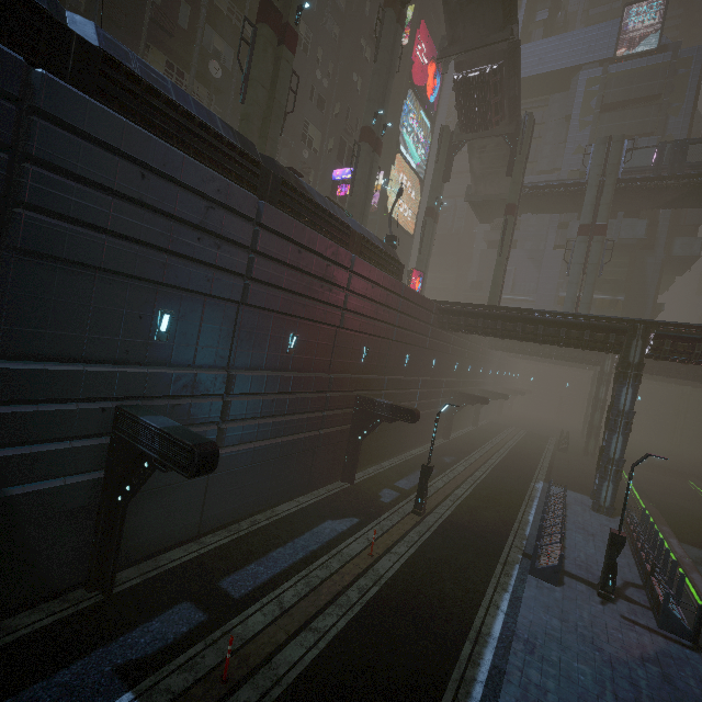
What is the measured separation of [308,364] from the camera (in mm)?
15859

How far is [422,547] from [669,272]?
52.9 metres

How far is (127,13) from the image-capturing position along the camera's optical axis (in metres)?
17.2

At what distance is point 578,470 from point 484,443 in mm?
8252

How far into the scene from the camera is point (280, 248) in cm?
1301

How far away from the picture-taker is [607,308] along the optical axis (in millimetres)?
41969

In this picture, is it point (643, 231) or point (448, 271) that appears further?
point (448, 271)

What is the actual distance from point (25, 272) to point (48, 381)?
7.85ft

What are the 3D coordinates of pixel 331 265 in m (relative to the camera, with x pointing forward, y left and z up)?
(15.72, 0.86, 3.81)

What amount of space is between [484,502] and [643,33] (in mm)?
62842

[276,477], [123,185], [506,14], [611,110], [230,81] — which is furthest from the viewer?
[611,110]

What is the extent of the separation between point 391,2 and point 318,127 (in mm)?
9186

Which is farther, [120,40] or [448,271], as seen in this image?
[448,271]

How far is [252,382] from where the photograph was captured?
42.6 ft

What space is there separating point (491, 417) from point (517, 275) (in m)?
22.3

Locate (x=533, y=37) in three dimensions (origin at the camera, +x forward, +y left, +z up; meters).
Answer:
(63.72, -33.15, 56.85)

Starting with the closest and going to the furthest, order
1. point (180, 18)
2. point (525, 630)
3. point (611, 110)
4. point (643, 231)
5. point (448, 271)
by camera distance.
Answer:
1. point (525, 630)
2. point (180, 18)
3. point (643, 231)
4. point (611, 110)
5. point (448, 271)

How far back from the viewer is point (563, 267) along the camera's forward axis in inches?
1766

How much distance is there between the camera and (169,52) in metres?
19.4

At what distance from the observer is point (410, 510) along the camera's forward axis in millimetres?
17531

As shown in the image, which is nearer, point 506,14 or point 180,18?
point 180,18

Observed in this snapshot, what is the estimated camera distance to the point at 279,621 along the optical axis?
934 cm

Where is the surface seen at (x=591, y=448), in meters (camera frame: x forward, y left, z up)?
(38.56, -26.45, -10.66)
